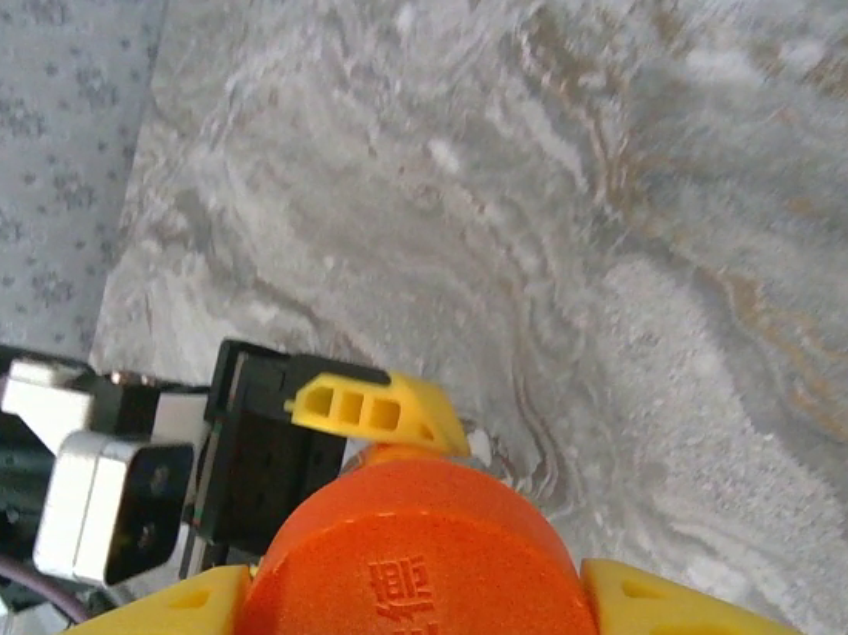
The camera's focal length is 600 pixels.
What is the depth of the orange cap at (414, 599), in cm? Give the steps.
Real size ≈ 4.4 cm
Edges: (247, 599), (585, 599)
Size in pixels = 585 - 247 = 338 px
Distance = focal length * real size / size in pixels = 600 * 4.4 / 338 = 7.8 cm
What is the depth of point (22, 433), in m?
0.229
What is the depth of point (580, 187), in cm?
31.3
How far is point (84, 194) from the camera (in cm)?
68.9
